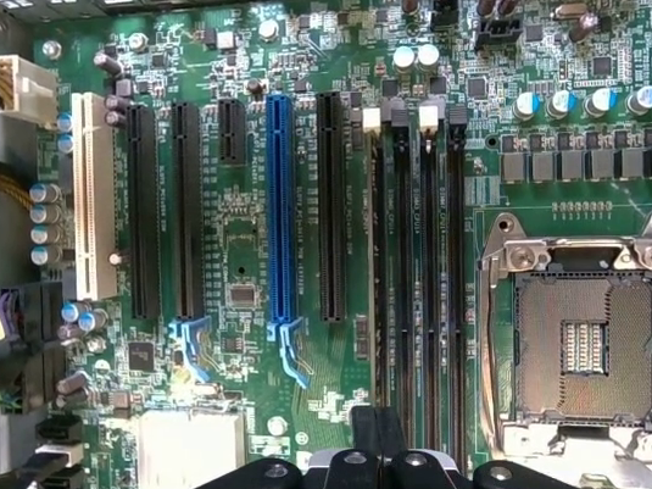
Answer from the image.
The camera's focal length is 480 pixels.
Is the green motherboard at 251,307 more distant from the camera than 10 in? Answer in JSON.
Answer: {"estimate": false}
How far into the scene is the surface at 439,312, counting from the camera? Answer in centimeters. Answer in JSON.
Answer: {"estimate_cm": 18.9}
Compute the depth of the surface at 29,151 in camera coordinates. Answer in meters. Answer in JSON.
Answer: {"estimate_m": 0.220}
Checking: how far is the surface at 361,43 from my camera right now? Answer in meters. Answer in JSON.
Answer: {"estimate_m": 0.193}
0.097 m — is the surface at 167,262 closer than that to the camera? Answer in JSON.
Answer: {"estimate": false}
